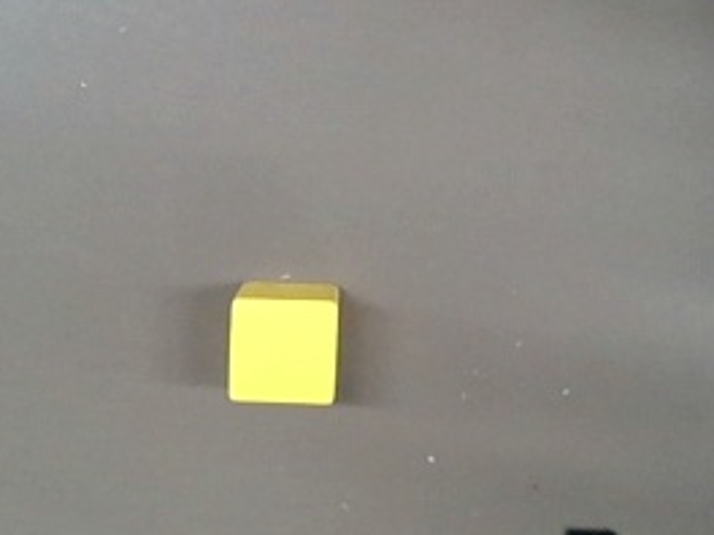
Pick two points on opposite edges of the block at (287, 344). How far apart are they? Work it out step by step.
Real size ≈ 5.2 cm
Edges: (228, 344), (339, 344)
Apparent size = 339 - 228 = 111 px
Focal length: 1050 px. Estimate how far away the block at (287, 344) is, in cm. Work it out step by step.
Depth = focal length × real size / apparent size = 1050 × 5.2 / 111 = 49.2 cm
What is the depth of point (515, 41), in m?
0.526
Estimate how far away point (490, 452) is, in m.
0.542
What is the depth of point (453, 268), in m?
0.535
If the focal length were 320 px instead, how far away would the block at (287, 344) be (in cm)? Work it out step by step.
Depth = focal length × real size / apparent size = 320 × 5.2 / 111 = 15.0 cm
